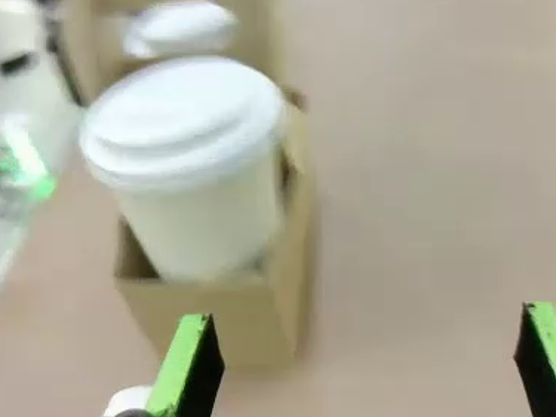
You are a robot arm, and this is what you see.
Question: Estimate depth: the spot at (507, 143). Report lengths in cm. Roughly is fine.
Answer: ~44 cm

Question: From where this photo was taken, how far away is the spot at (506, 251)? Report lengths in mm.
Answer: ~353 mm

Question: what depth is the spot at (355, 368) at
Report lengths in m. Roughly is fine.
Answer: ~0.31 m

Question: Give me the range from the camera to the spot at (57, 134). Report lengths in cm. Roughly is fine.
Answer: ~71 cm

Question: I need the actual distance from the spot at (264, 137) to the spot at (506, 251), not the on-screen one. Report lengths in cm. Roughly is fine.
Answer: ~21 cm

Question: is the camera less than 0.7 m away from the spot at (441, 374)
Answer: yep

